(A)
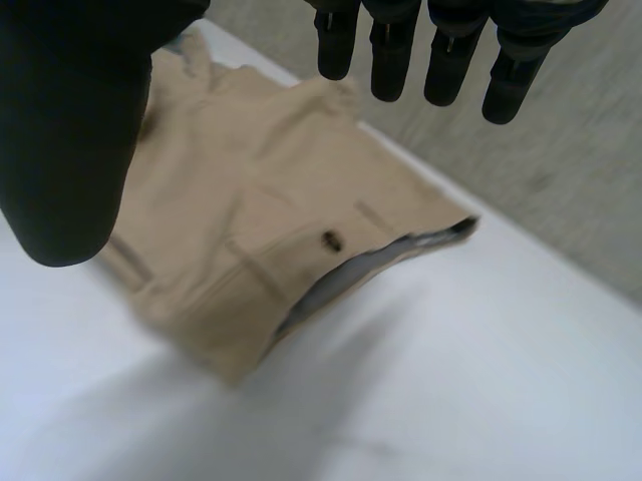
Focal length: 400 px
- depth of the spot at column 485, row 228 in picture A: 55.6 cm
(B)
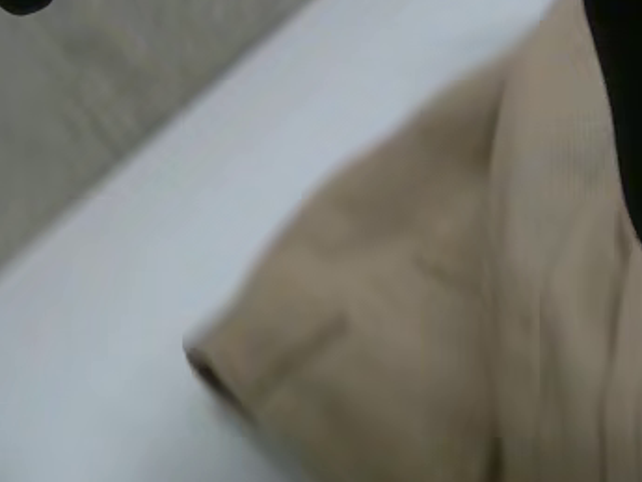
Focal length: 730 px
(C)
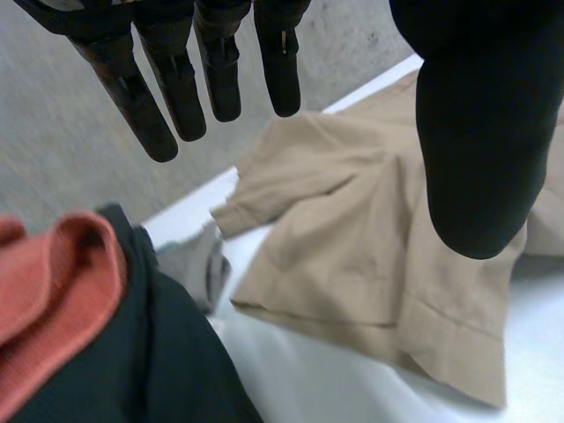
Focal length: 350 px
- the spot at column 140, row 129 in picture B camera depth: 69.0 cm
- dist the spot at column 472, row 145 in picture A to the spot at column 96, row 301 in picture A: 54.7 cm
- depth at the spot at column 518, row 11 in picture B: 51.5 cm
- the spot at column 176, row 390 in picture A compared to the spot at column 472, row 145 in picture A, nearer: The spot at column 176, row 390 in picture A
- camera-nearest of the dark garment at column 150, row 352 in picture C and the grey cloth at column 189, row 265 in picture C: The dark garment
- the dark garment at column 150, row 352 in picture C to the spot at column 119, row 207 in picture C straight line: 20.5 cm
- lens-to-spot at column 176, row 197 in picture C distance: 66.5 cm
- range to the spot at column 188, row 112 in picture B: 70.4 cm
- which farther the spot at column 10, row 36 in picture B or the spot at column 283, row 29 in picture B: The spot at column 283, row 29 in picture B
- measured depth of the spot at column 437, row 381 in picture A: 35.9 cm
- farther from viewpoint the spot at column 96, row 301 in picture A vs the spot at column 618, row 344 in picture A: The spot at column 618, row 344 in picture A
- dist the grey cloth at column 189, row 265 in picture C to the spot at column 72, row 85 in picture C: 39.7 cm
